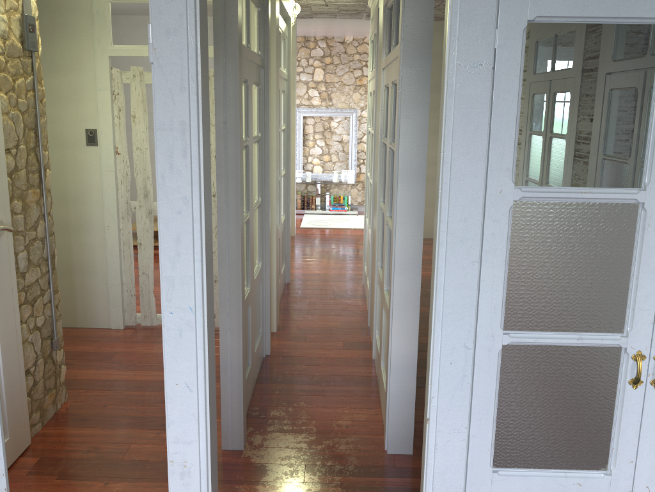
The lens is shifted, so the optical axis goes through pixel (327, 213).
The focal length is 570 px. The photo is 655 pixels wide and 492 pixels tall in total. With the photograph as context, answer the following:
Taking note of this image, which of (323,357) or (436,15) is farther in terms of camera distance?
(436,15)

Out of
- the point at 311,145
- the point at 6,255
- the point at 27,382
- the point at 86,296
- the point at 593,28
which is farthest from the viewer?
the point at 311,145

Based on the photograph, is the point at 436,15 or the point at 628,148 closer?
the point at 628,148

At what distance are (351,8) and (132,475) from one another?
5565 millimetres

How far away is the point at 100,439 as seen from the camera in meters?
3.14

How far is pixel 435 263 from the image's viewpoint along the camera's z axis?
1.65 meters

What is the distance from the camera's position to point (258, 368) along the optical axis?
3927 millimetres

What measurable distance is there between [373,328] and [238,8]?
97.0 inches

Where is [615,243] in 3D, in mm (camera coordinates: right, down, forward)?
(823, 84, 1620)

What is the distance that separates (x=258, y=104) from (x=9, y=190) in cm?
158

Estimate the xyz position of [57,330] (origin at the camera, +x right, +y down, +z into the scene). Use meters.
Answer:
(-1.62, 0.70, 3.41)

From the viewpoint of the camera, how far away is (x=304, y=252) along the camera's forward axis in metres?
7.23

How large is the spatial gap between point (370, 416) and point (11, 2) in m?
3.00

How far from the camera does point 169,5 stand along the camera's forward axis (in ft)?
4.91

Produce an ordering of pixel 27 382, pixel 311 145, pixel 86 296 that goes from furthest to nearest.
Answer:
pixel 311 145
pixel 86 296
pixel 27 382

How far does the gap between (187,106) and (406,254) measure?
1.59 metres

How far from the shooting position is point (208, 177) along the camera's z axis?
5.49ft

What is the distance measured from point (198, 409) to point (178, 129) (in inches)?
33.1

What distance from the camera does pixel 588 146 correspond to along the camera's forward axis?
61.8 inches

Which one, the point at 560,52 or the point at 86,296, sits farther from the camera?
the point at 86,296

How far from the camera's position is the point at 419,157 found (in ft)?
9.03

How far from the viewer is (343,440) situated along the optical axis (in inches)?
125

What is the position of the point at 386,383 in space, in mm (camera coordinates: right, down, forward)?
(320, 912, 3060)
